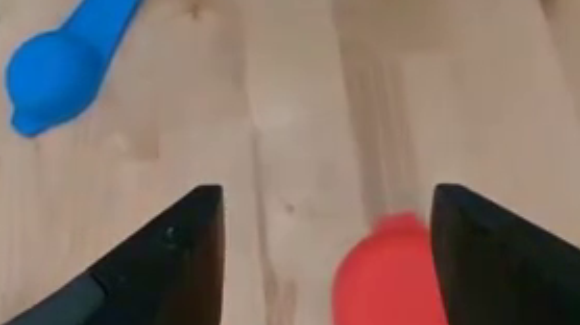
Along the camera's viewing axis, pixel (15, 282) is 319 millimeters out.
Of pixel (263, 146) and pixel (165, 290), the shallower in depth is pixel (165, 290).
The segment joining pixel (218, 257) and pixel (203, 236) has a length of 10 millimeters.
Pixel (203, 236) sits 86 millimeters from the camera.
The z-distance from the camera to pixel (218, 257) is 95 millimeters.
From where the picture was taken, pixel (111, 276) is about 74 millimeters away.
The camera sees pixel (351, 65) at a depth of 316 millimeters.
Going straight from pixel (15, 282) to pixel (351, 65) covers 188 millimeters.
